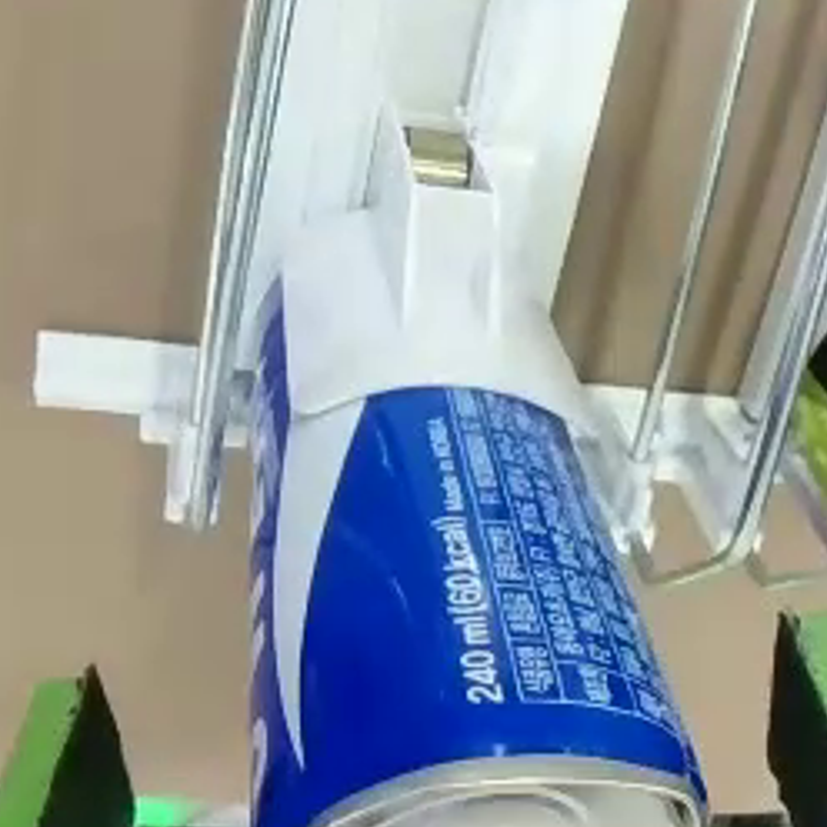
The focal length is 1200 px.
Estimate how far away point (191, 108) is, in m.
0.220
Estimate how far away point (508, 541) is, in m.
0.137
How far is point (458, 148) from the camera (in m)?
0.210
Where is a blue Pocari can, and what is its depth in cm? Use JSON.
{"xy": [478, 795], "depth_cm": 11.3}
